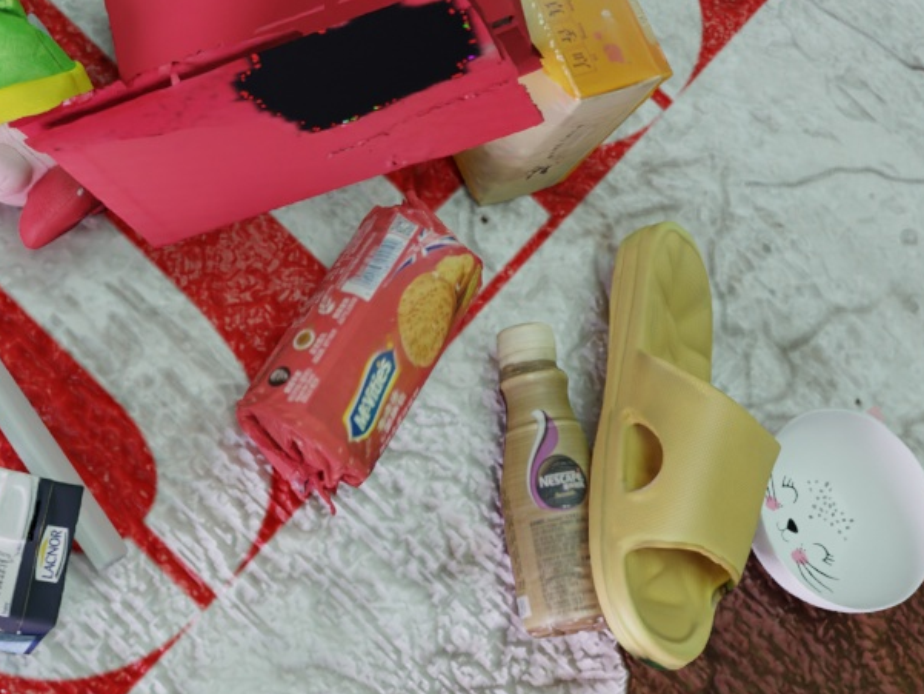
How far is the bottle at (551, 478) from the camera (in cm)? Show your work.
Edges: (529, 323), (557, 636)
Physical size across the line of sight: about 17.0 cm
Size in the image = sqrt((557 - 529)^2 + (636 - 323)^2) = 314 px
Focal length: about 1410 px
Depth = focal length * physical size / size in the image = 1410 * 17.0 / 314 = 76.3 cm
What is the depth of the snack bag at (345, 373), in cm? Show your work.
Edges: (446, 225), (280, 474)
Physical size across the line of sight: about 15.9 cm
Size in the image = sqrt((446 - 280)^2 + (474 - 225)^2) = 299 px
Depth = focal length * physical size / size in the image = 1410 * 15.9 / 299 = 75.0 cm
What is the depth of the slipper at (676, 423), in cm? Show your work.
Edges: (690, 236), (642, 660)
Physical size across the line of sight: about 22.9 cm
Size in the image = sqrt((690 - 642)^2 + (660 - 236)^2) = 427 px
Depth = focal length * physical size / size in the image = 1410 * 22.9 / 427 = 75.6 cm
